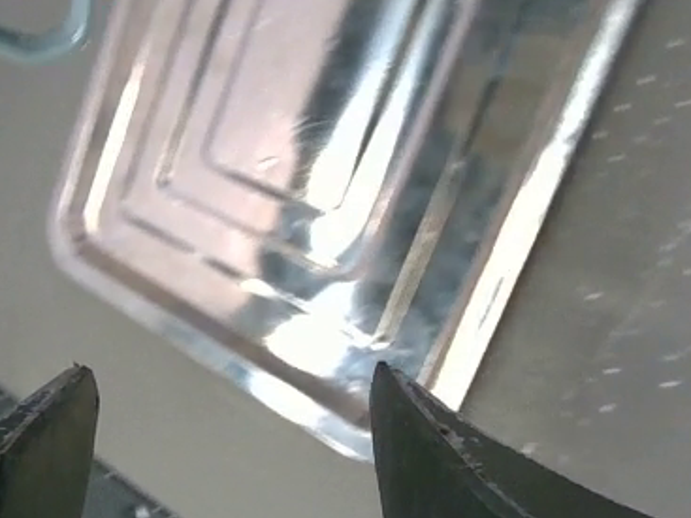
**Give me the depth of the metal tray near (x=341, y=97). Use m. Reply in plain English.**
The camera is 0.336m from the metal tray.

**Test item: indicate whether the metal tray is located left or right of the gripper. Reply in plain English.**
Looks like right.

